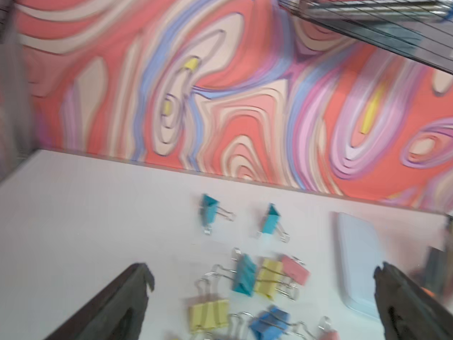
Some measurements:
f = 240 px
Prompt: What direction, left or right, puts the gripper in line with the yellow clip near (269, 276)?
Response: right

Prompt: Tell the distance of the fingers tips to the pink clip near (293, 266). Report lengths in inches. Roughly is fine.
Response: That's about 14 in.

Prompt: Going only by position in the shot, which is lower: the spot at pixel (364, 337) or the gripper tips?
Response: In the shot, the spot at pixel (364, 337) appears lower than the gripper tips.

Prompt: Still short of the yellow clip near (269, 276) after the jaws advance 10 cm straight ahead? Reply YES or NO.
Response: YES

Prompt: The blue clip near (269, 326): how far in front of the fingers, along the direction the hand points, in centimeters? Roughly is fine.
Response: Around 13 cm forward.

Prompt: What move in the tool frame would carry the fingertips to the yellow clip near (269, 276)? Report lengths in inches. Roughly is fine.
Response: You'd move 1 in right, 11 in down and 8 in forward.

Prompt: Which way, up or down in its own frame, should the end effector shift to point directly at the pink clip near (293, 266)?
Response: For pointing at the pink clip near (293, 266), the required vertical shift in gripper coordinates is down.

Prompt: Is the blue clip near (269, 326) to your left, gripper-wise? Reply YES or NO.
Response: NO

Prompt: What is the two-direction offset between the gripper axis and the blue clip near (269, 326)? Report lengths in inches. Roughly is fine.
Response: The sideways and vertical offset from the gripper's axis to the blue clip near (269, 326) is 1 in right and 11 in down.

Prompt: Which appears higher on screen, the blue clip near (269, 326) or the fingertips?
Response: In the shot, the fingertips appear higher than the blue clip near (269, 326).

